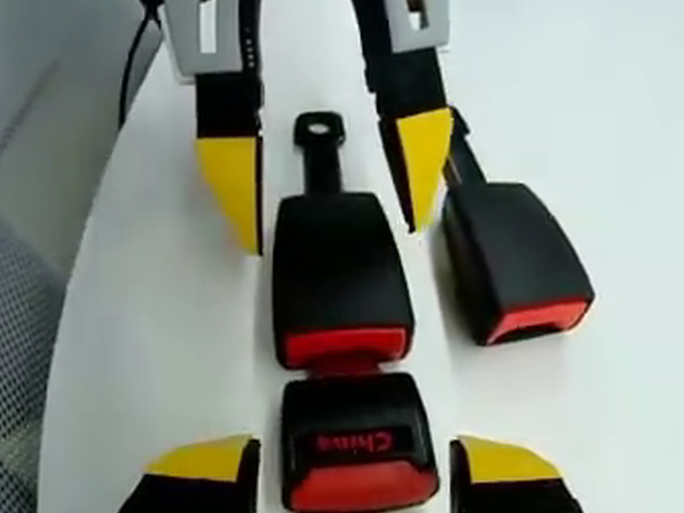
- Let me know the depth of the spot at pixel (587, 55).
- 341 mm.
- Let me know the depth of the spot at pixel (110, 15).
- 280 mm.
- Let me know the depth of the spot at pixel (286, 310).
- 155 mm.
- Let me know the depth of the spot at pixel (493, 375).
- 173 mm.
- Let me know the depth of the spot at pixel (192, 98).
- 271 mm.
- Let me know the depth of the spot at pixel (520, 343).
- 181 mm.
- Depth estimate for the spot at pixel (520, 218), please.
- 182 mm.
